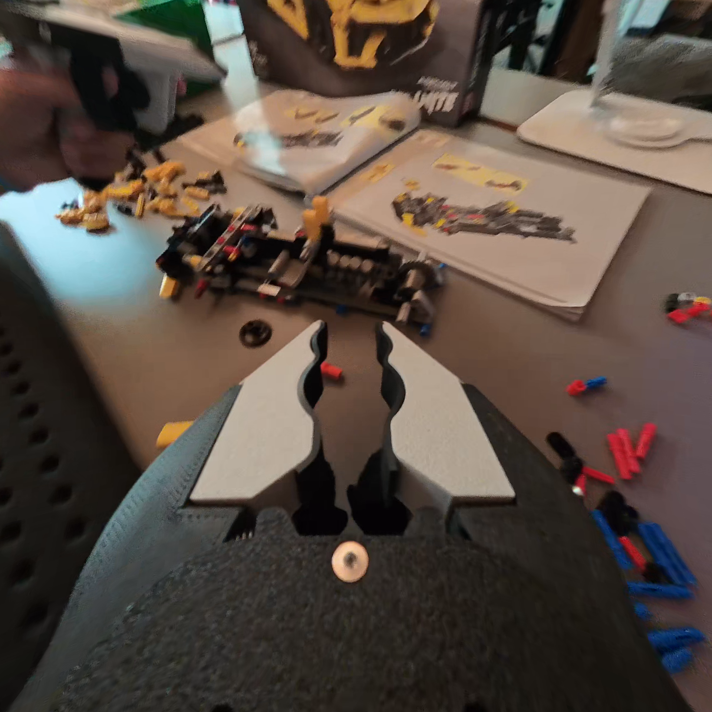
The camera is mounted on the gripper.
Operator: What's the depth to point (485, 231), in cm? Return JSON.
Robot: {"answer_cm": 26.9}
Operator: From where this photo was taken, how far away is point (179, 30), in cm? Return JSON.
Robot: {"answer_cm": 43.7}
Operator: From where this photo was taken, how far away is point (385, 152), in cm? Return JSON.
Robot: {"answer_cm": 34.5}
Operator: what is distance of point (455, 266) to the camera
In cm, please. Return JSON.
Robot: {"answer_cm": 24.8}
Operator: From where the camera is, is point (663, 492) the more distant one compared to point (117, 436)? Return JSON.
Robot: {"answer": false}
